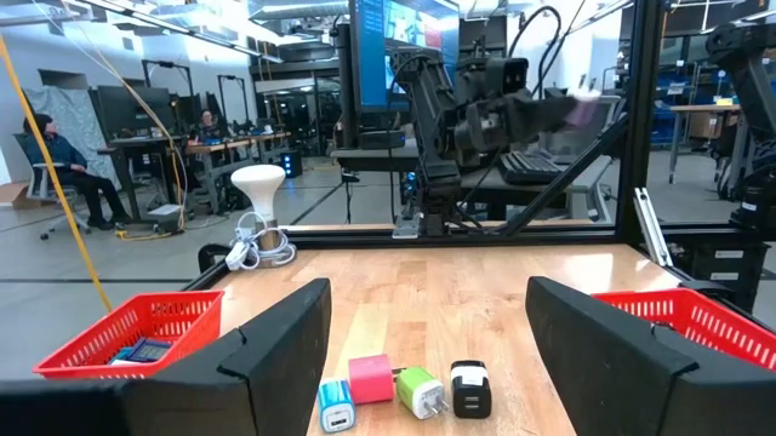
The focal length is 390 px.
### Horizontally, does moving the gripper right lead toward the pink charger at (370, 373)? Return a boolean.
false

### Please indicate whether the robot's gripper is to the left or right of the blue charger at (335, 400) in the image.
right

